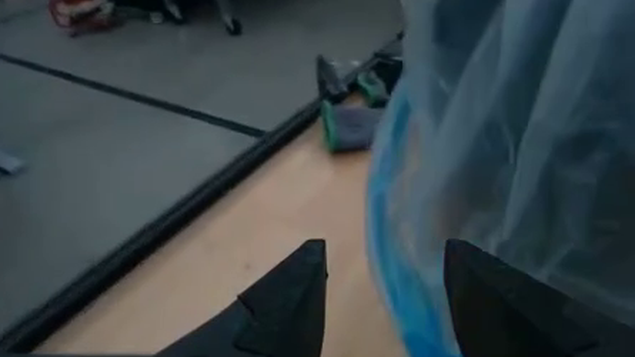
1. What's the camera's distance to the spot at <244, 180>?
545 millimeters
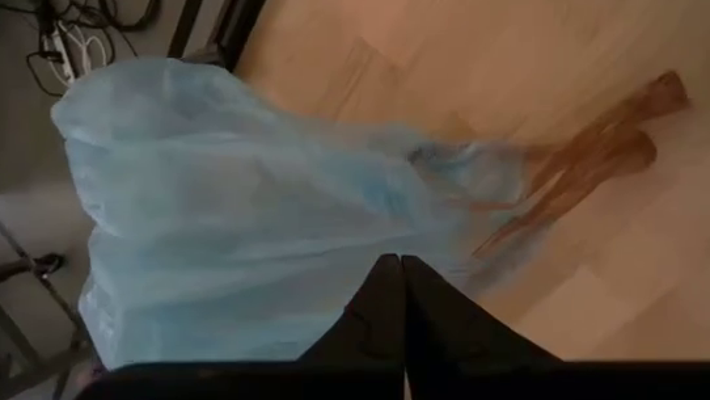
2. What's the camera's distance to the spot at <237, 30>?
345 millimeters
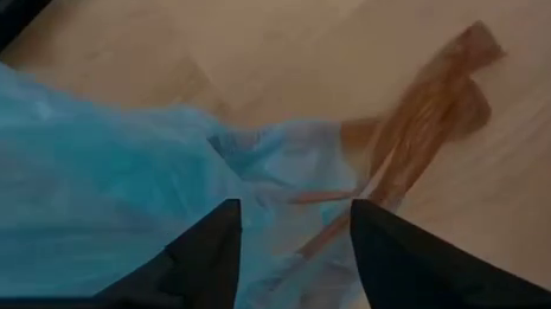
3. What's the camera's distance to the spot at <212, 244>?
75 millimeters
